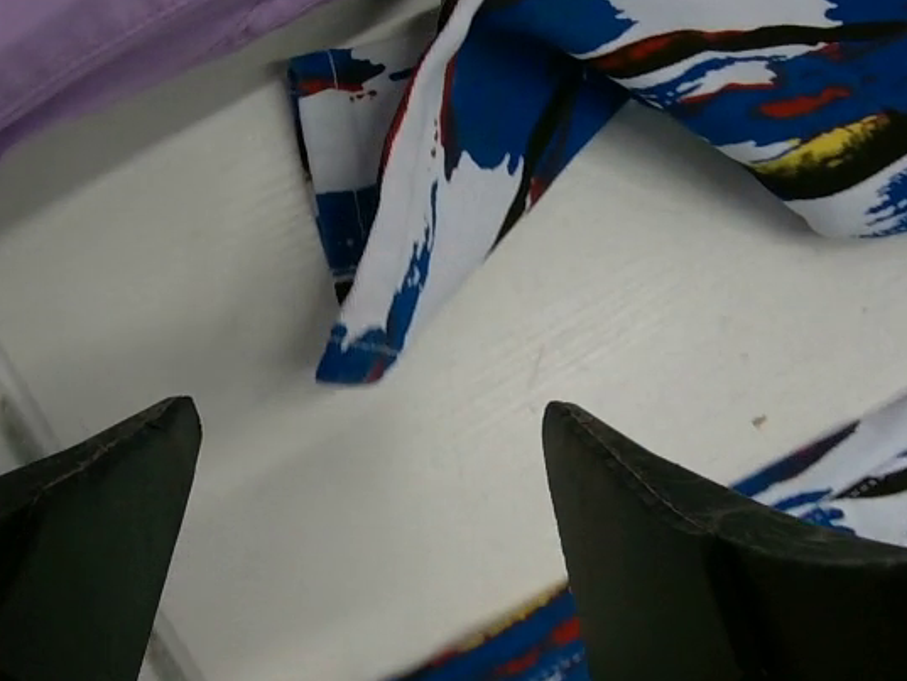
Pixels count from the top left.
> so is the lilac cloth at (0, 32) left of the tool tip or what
yep
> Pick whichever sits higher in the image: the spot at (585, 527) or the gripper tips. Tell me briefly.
The gripper tips are higher in the image.
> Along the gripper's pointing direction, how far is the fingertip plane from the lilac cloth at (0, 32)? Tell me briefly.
The gripper's remaining advance to be level with the lilac cloth at (0, 32) is 0.056 metres.
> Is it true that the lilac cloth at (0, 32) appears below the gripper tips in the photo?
Nope.
